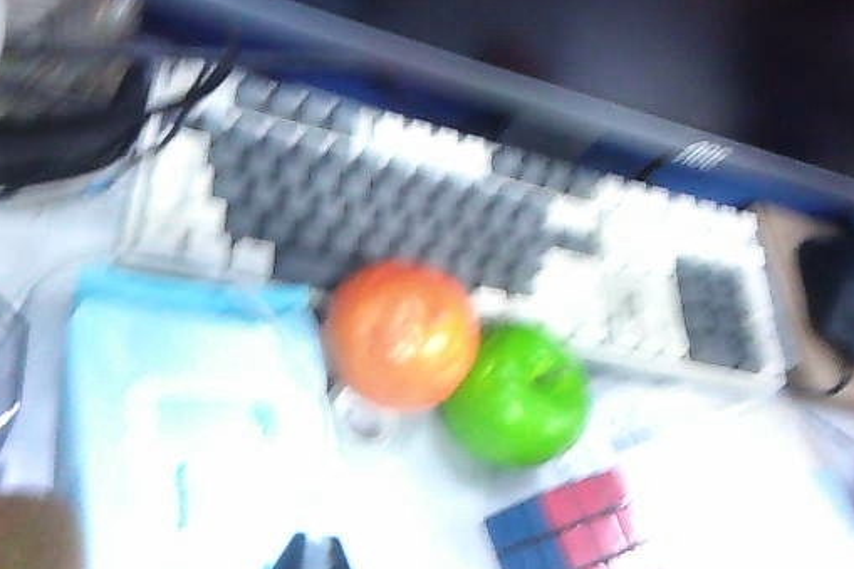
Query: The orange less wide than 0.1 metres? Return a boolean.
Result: true
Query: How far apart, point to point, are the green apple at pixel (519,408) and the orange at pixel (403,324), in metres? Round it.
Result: 0.08
